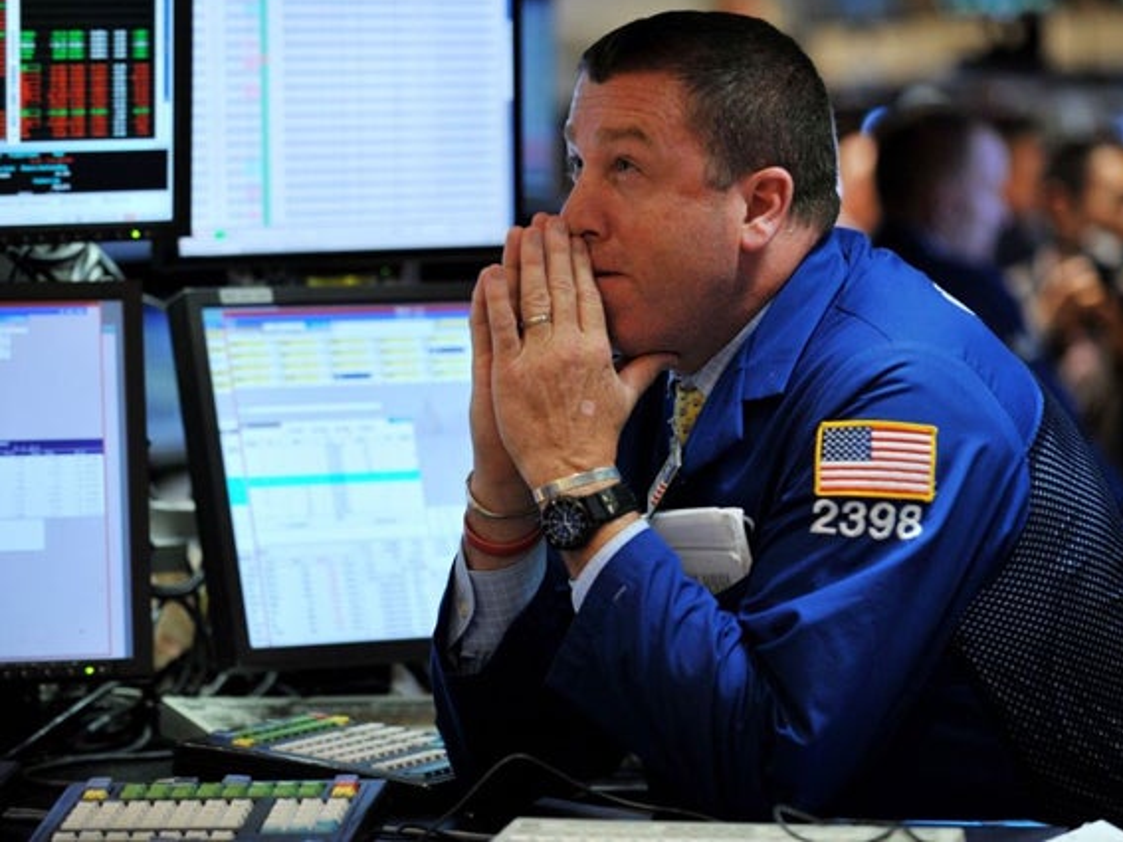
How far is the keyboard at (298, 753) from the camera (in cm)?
241.2
